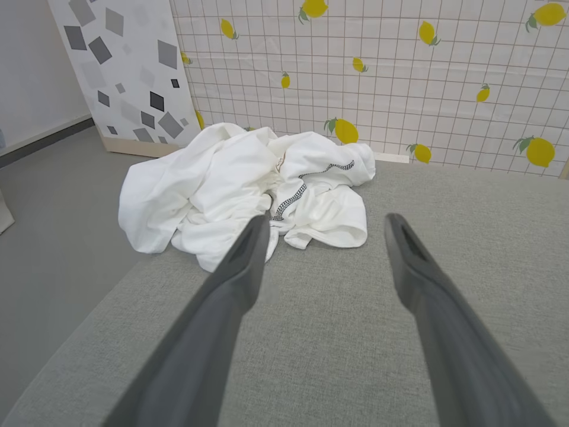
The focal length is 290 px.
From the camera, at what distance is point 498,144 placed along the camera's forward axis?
31.01 inches

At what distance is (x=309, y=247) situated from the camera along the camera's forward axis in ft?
0.998

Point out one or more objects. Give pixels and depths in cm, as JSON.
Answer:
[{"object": "garment", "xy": [245, 184], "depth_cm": 31.9}]

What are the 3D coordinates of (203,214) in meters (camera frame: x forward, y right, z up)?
(0.320, -0.086, 0.000)

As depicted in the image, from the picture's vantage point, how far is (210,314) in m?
0.072

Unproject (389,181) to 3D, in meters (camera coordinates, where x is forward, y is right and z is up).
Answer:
(0.391, 0.148, 0.045)

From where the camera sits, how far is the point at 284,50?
2.816 ft

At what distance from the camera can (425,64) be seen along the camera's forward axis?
2.435 ft

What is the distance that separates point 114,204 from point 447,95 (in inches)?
46.30

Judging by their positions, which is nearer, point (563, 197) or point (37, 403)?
point (37, 403)

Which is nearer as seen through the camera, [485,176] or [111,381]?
[111,381]

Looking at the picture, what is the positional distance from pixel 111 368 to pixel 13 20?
68.48 inches

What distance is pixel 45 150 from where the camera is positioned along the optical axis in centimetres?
160.1

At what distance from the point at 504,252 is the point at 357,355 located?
0.604ft

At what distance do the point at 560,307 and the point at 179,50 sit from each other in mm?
1141

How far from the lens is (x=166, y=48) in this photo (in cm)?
98.3

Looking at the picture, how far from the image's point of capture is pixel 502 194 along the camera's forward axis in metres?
0.346

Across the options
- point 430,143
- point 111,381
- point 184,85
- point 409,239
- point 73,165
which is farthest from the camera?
point 73,165
